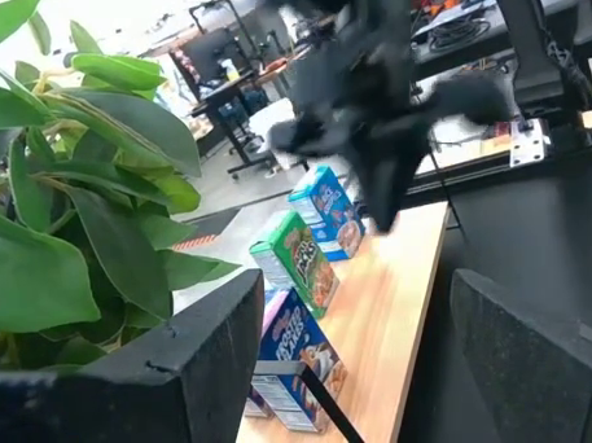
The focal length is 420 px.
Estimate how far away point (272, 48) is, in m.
4.605
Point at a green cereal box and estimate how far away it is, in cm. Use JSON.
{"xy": [286, 254], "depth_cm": 49.7}
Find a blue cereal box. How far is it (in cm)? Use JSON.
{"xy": [319, 198], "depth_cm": 58.1}
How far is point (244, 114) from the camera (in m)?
4.781
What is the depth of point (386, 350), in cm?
43.4
